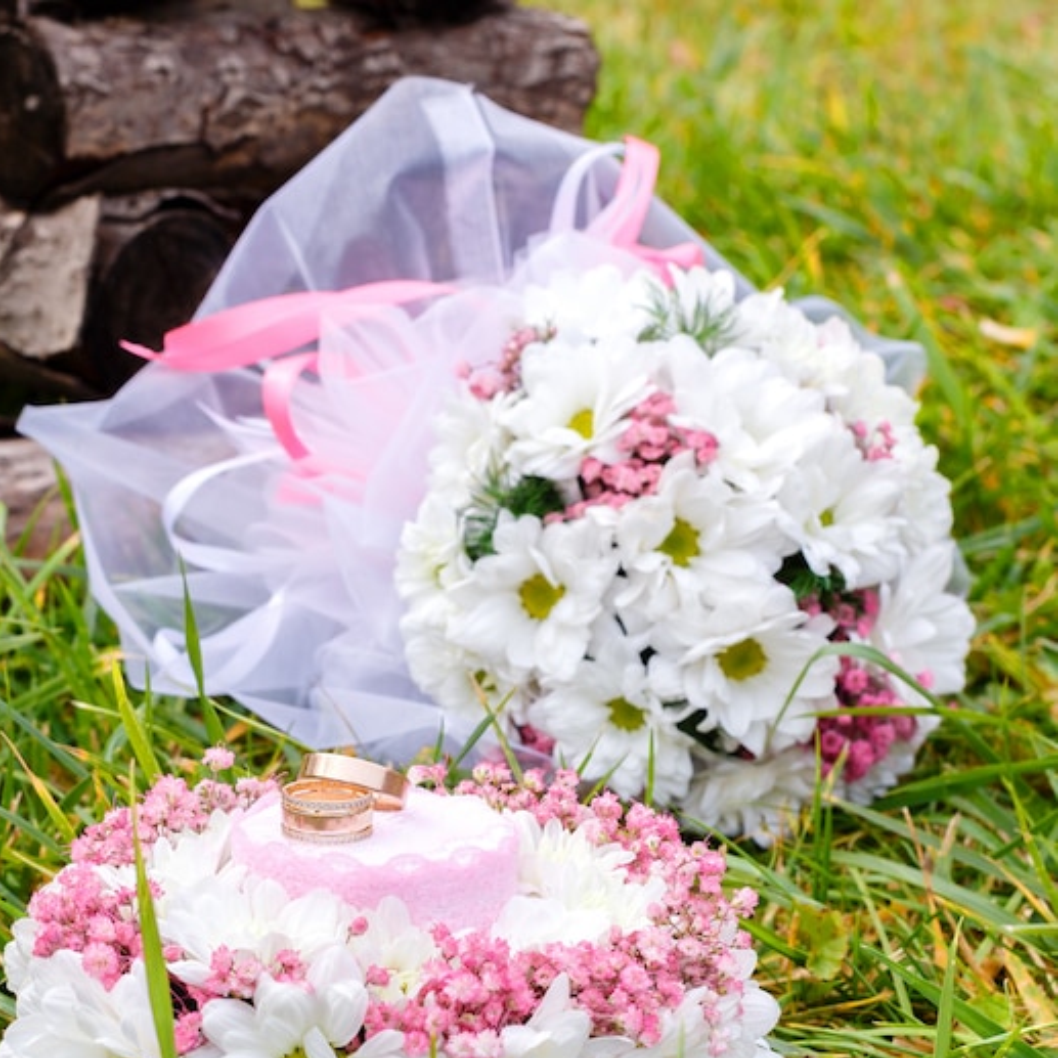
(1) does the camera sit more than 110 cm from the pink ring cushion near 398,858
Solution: no
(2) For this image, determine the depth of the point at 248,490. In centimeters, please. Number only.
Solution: 89.0
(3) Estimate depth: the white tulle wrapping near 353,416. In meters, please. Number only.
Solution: 0.863
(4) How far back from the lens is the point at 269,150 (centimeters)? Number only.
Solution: 106.4
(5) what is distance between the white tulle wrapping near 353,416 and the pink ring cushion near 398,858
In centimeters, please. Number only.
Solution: 25.1
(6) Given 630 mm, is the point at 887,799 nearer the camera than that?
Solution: no
